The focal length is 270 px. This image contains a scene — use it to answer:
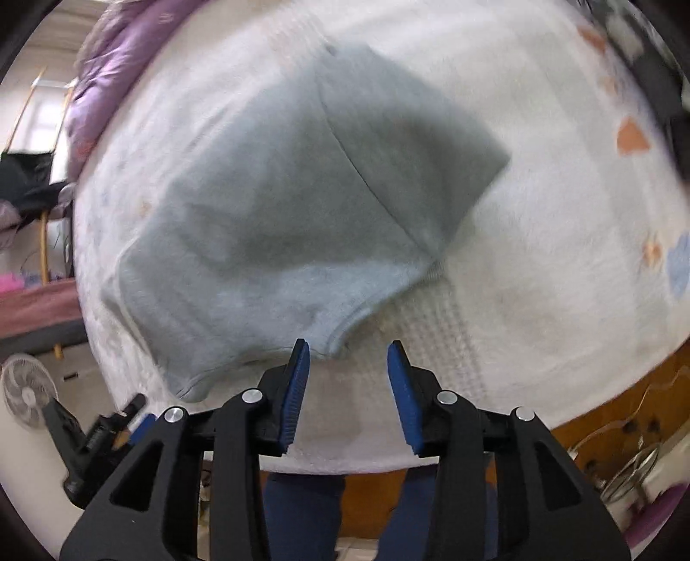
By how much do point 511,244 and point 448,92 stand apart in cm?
17.0

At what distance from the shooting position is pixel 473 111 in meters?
0.21

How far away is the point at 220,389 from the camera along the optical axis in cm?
26.5

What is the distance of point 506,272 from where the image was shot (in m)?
0.21

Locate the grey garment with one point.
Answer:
(302, 207)

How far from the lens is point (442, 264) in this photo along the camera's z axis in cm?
22.3

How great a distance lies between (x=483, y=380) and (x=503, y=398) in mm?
32

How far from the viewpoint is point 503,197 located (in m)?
0.21

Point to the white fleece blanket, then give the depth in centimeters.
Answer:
(539,242), 20.0 centimeters

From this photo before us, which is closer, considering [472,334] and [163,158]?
[472,334]

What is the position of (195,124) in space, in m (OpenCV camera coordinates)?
(-0.221, -0.231, 0.297)

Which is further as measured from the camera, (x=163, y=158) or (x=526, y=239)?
(x=163, y=158)

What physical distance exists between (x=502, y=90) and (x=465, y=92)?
1.73 inches

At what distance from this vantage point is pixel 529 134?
189 millimetres

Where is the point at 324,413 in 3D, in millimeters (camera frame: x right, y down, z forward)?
(-22, 139, 256)

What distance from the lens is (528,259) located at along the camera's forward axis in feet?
0.68

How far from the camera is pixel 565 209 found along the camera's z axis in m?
0.18

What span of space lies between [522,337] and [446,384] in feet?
0.29
